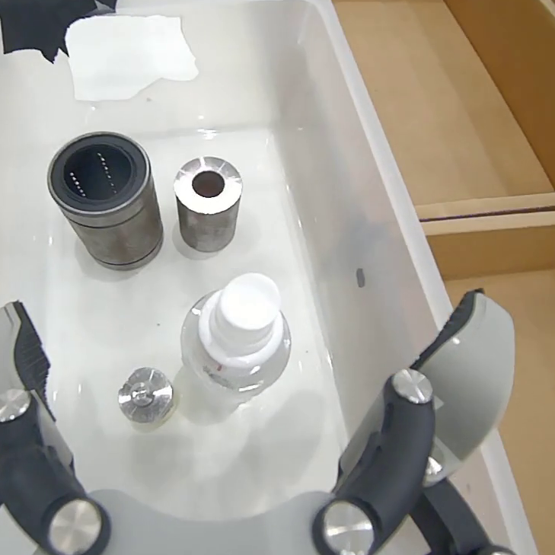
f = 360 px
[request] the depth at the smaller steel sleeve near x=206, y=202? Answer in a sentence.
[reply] The smaller steel sleeve near x=206, y=202 lies at roughly 19.9 cm from the camera.
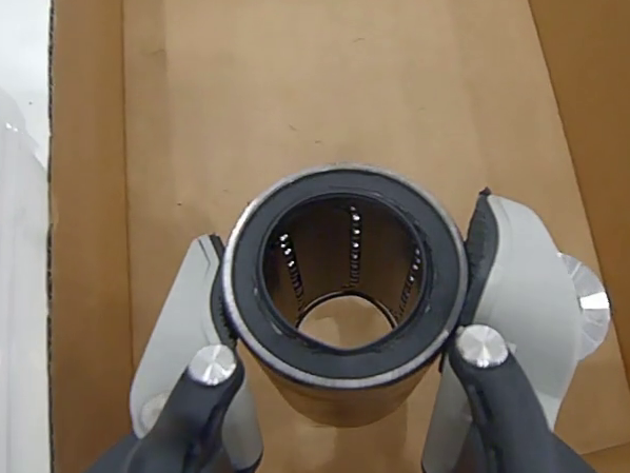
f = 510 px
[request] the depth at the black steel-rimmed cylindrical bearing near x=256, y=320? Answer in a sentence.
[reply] The black steel-rimmed cylindrical bearing near x=256, y=320 lies at roughly 10.1 cm from the camera.
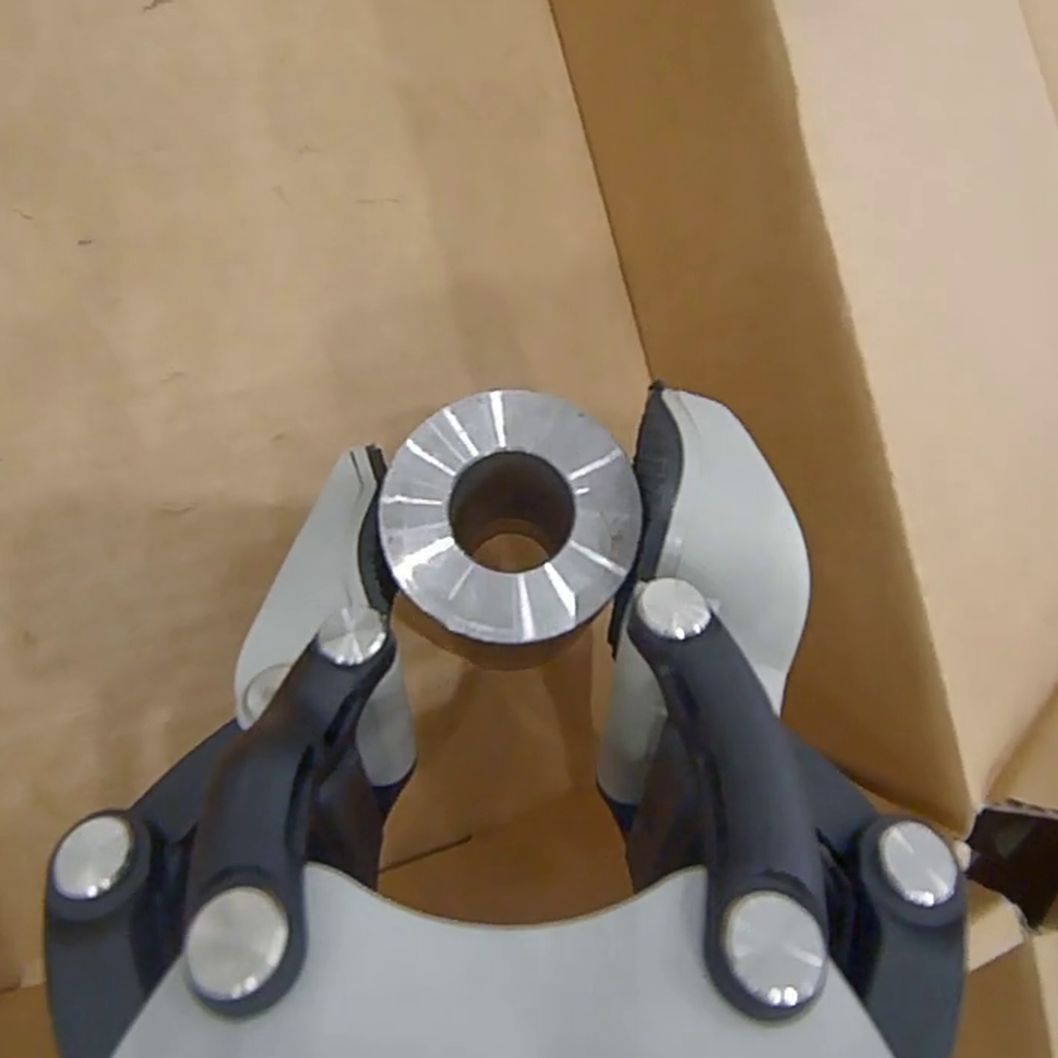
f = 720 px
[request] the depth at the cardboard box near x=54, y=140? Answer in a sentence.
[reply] The cardboard box near x=54, y=140 lies at roughly 15.1 cm from the camera.
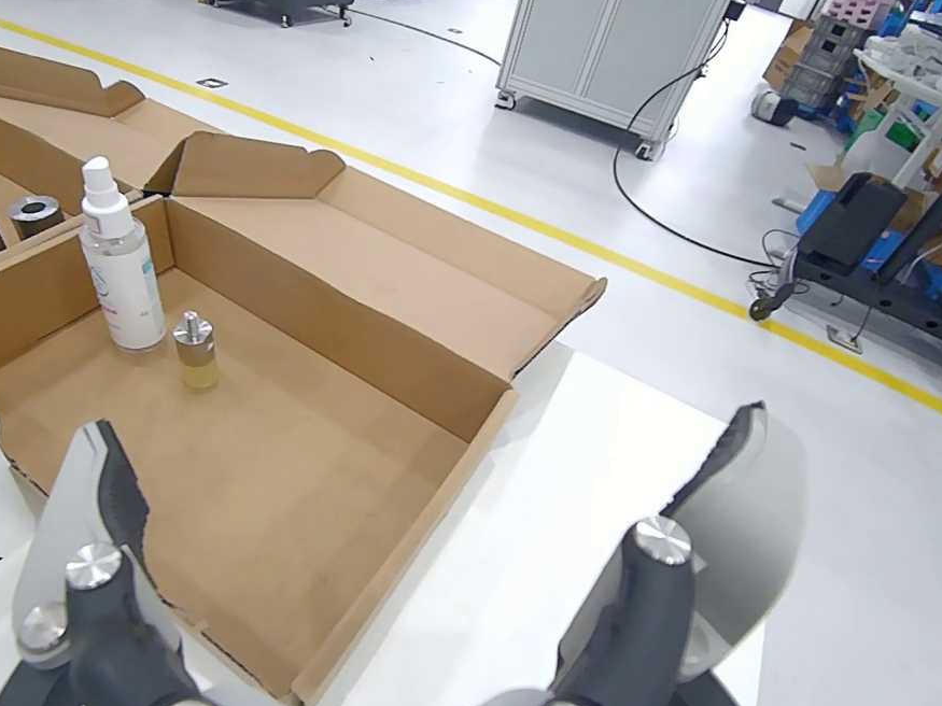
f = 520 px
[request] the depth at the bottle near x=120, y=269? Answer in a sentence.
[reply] The bottle near x=120, y=269 lies at roughly 33.6 cm from the camera.
